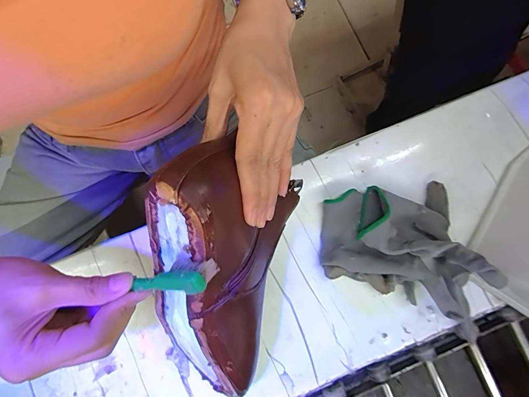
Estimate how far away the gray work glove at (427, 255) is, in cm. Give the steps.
Opposite edges: (322, 202), (506, 285)
Real size: about 21.0 cm
Apparent size = sqrt((506 - 322)^2 + (285 - 202)^2) = 202 px
Focal length: about 310 px
Distance from the camera = focal length * real size / apparent size = 310 * 21.0 / 202 = 32.2 cm
